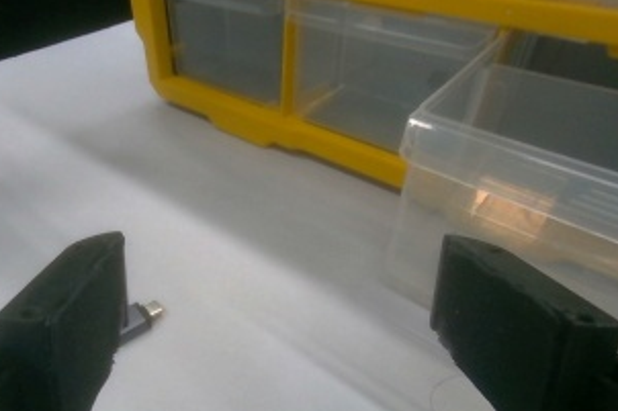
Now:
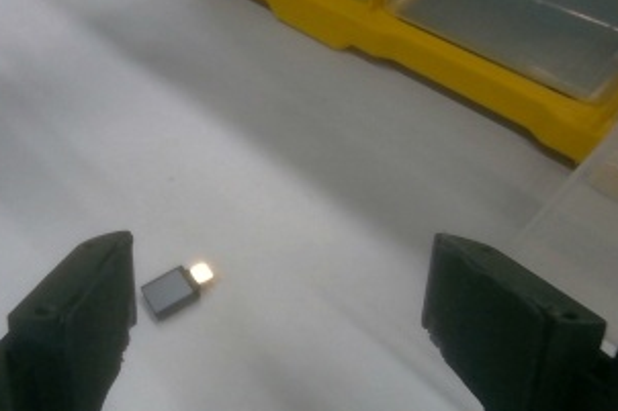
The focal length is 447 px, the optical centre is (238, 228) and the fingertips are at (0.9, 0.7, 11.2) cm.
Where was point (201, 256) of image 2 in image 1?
[152, 296]
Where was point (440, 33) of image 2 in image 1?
[338, 130]
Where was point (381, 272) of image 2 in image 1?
[308, 305]
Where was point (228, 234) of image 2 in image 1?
[175, 279]
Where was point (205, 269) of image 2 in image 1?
[156, 305]
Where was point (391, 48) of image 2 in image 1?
[302, 141]
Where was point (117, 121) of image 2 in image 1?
[88, 205]
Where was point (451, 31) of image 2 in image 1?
[345, 128]
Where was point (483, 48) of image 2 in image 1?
[369, 137]
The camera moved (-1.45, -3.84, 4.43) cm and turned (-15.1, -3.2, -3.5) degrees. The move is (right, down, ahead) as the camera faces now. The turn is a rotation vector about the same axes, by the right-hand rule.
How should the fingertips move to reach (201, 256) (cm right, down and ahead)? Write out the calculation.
In image 1: (152, 296)
Lens distortion: small
With the camera's turn undone = (152, 296) rotated by (15.1, 3.2, 3.5) degrees = (178, 173)
Disparity in y = 173 − 256 = -83 px
Pixels from centre = 173 − 228 = -55 px
Depth = (focal length × move down − pixels from centre × move ahead) ÷ disparity = (447 × (-3.84) − (-55) × 4.43) ÷ (-83) = (-1716.48 − (-243.65)) ÷ (-83) = -1472.83 ÷ (-83) = 17.7 cm
Right of the camera = (x − centre x) × depth ÷ focal length = (201 − 238) × 17.7 ÷ 447 = -1.5 cm
Down from the camera = (y − centre y) × depth ÷ focal length = (256 − 228) × 17.7 ÷ 447 = 1.1 cm
From the fingertips = (right, down, depth) − fingertips = (-1.5, 1.1, 17.7) − (0.9, 0.7, 11.2) = (-2.4, 0.4, 6.5) cm
Between the fingers? no
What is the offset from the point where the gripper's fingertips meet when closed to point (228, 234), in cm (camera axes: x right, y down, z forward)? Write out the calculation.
In image 1: (175, 279)
Lens distortion: small
With the camera's turn undone = (175, 279) rotated by (15.1, 3.2, 3.5) degrees = (201, 157)
Disparity in y = 157 − 234 = -77 px
Pixels from centre = 157 − 228 = -71 px
Depth = (focal length × move down − pixels from centre × move ahead) ÷ disparity = (447 × (-3.84) − (-71) × 4.43) ÷ (-77) = (-1716.48 − (-314.53)) ÷ (-77) = -1401.95 ÷ (-77) = 18.2 cm
Right of the camera = (x − centre x) × depth ÷ focal length = (228 − 238) × 18.2 ÷ 447 = -0.4 cm
Down from the camera = (y − centre y) × depth ÷ focal length = (234 − 228) × 18.2 ÷ 447 = 0.2 cm
From the fingertips = (right, down, depth) − fingertips = (-0.4, 0.2, 18.2) − (0.9, 0.7, 11.2) = (-1.3, -0.5, 7.0) cm
Between the fingers? no
